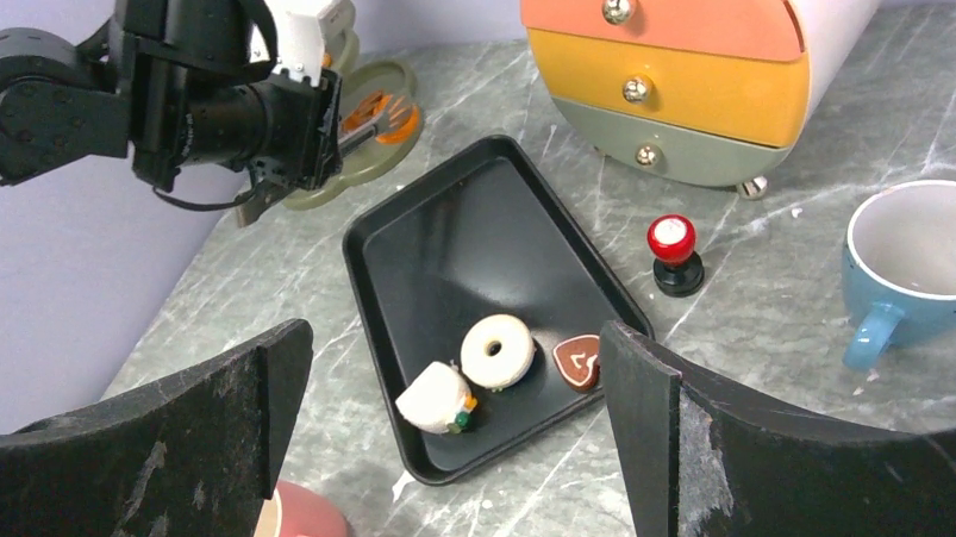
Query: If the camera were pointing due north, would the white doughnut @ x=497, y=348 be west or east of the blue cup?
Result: west
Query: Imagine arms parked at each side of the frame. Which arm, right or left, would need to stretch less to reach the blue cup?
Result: right
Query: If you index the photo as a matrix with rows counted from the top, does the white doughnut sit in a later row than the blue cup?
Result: yes
